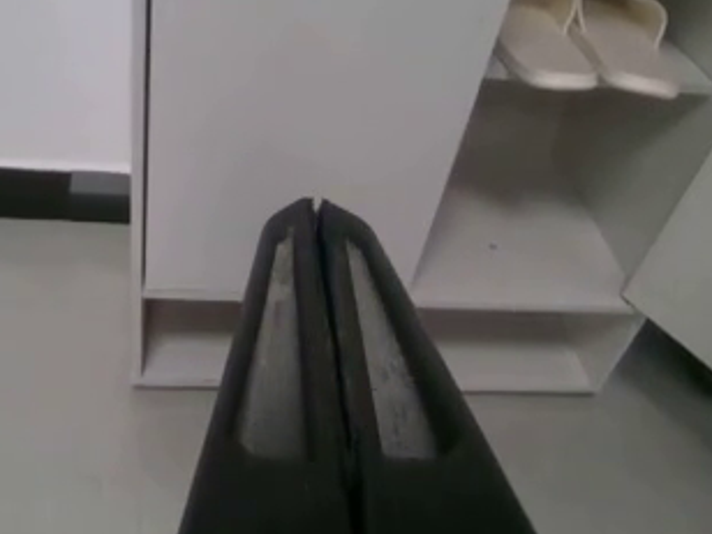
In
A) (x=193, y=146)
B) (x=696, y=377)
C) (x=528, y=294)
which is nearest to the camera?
(x=193, y=146)

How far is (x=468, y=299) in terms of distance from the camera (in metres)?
0.718

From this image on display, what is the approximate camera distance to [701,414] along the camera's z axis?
868 mm

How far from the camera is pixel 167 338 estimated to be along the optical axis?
75.1cm

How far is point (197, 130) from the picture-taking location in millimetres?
517

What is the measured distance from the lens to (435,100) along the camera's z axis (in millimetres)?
544

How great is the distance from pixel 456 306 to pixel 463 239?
0.093m

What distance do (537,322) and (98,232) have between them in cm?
51.5

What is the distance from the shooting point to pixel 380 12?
0.486 metres

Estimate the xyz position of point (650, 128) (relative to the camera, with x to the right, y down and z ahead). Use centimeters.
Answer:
(27.5, -13.1, 75.5)

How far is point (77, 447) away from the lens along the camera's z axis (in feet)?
2.185

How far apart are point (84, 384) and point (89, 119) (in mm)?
289

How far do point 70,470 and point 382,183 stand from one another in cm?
37.2

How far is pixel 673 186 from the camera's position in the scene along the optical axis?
71.4 centimetres

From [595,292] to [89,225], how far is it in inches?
21.90

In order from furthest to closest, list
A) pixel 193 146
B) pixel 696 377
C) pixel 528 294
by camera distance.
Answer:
pixel 696 377 > pixel 528 294 > pixel 193 146

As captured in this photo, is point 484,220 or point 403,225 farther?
point 484,220

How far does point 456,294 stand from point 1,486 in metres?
0.439

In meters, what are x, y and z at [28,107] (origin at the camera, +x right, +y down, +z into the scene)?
(-0.350, -0.171, 0.771)

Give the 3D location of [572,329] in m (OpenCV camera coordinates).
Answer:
(0.234, 0.068, 0.872)

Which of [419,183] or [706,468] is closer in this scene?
[419,183]

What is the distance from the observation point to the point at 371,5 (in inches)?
19.00

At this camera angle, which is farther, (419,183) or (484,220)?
(484,220)
